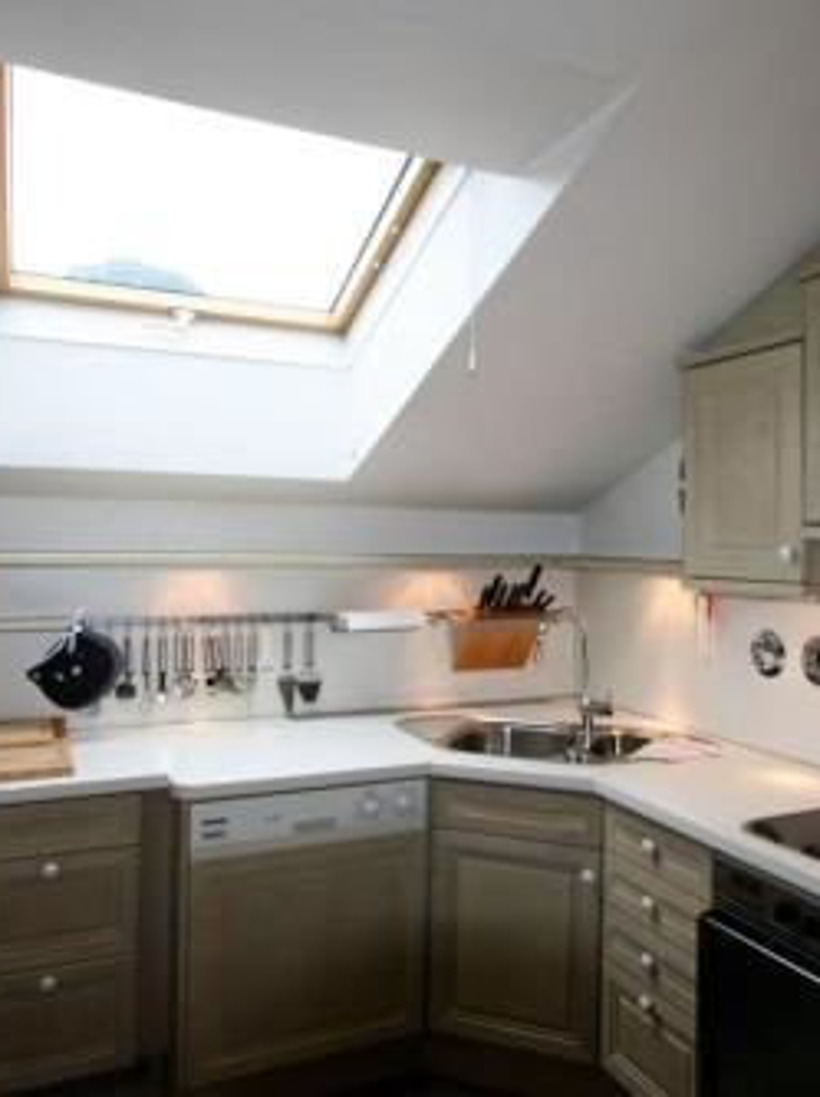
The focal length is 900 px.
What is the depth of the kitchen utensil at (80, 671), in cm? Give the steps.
Edge pixels: (47, 701), (112, 638)
True size ≈ 25.7 cm
Size in the image = sqrt((112 - 47)^2 + (701 - 638)^2) = 91 px
Depth = focal length * true size / size in the image = 900 * 25.7 / 91 = 254.2 cm
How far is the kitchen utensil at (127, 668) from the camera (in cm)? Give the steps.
Edge pixels: (127, 627), (118, 699)
True size ≈ 21.5 cm
Size in the image = sqrt((127 - 118)^2 + (699 - 627)^2) = 73 px
Depth = focal length * true size / size in the image = 900 * 21.5 / 73 = 265.1 cm
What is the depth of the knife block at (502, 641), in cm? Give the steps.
Edge pixels: (450, 638), (540, 638)
True size ≈ 31.0 cm
Size in the image = 540 - 450 = 90 px
Depth = focal length * true size / size in the image = 900 * 31.0 / 90 = 310.0 cm
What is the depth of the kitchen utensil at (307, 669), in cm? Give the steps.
Edge pixels: (310, 623), (309, 705)
True size ≈ 26.2 cm
Size in the image = sqrt((310 - 309)^2 + (705 - 623)^2) = 82 px
Depth = focal length * true size / size in the image = 900 * 26.2 / 82 = 287.6 cm
